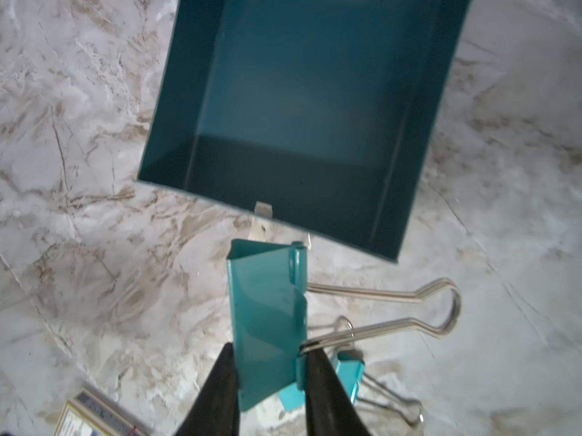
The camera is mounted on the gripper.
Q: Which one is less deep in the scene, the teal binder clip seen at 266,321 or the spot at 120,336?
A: the teal binder clip seen at 266,321
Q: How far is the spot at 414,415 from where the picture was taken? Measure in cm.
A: roughly 20.6 centimeters
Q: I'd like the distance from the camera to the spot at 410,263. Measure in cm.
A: roughly 20.6 centimeters
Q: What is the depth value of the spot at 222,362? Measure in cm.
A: roughly 8.0 centimeters
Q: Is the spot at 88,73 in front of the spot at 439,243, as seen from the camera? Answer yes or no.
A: no
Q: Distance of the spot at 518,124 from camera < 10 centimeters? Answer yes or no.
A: no
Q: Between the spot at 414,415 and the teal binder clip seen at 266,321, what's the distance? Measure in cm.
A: roughly 20.4 centimeters
